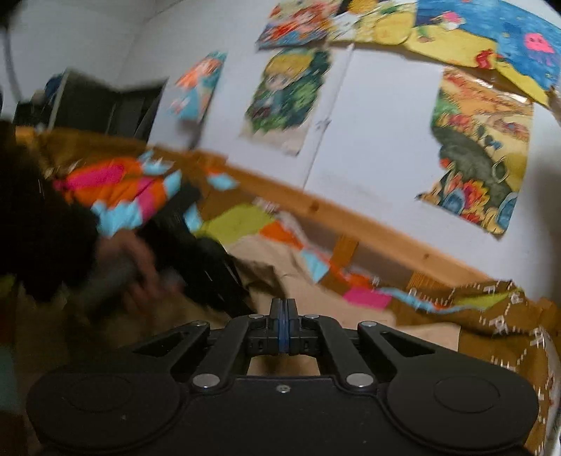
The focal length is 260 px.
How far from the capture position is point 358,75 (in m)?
0.595

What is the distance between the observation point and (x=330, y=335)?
3.31 inches

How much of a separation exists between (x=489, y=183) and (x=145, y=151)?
86.3cm

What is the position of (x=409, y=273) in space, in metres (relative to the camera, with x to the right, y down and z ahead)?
(0.267, 0.065, 0.501)

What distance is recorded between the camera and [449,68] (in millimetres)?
452

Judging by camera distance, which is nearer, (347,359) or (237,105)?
(347,359)

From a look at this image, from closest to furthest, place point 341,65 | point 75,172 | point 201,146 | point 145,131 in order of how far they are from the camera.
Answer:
point 75,172 < point 341,65 < point 201,146 < point 145,131

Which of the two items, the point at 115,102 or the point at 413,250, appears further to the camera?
the point at 115,102

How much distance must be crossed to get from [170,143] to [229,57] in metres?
0.475

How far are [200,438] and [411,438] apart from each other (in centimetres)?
4.0

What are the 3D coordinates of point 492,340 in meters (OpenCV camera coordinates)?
(0.316, 0.147, 0.279)

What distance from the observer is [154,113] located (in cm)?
119.4

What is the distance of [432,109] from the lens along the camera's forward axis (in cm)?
49.8

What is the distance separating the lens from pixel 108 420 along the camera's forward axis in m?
0.035

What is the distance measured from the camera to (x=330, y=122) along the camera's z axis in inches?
25.70

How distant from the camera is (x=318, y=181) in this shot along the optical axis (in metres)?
0.683

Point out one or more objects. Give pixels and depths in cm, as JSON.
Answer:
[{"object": "white wall", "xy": [379, 147], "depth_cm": 58.7}]

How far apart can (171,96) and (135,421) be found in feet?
4.632
